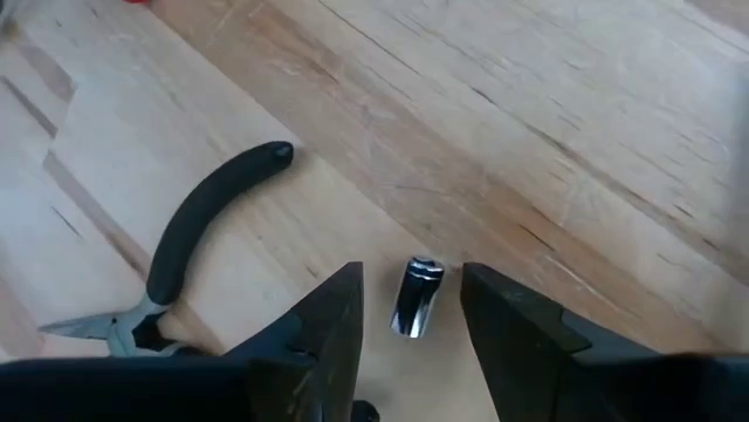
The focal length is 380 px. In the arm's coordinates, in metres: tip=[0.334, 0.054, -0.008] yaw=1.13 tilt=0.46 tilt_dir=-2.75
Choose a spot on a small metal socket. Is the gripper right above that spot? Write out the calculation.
Small metal socket: pixel (417, 297)
Going straight down, the gripper lands at: (417, 277)
Error right in the image ≈ 0.000 m
Error up in the image ≈ -0.005 m
Image right, in the arm's axes = (cos(yaw), sin(yaw)) = (cos(1.13), sin(1.13)) = (0.427, 0.904)
Image up, in the arm's axes = (-sin(yaw), cos(yaw)) = (-0.904, 0.427)
Move = error right × image right + error up × image up = 0.000 × (0.427, 0.904) + (-0.005) × (-0.904, 0.427) = (0.005, -0.002) m
Goal = tip + move = (0.334, 0.054) + (0.005, -0.002) = (0.339, 0.052) m
Length of the move = √(0.005² + (-0.002)²) = 0.005 m
Lined up (within 0.02 m)? 0.005 < 0.02, so yes
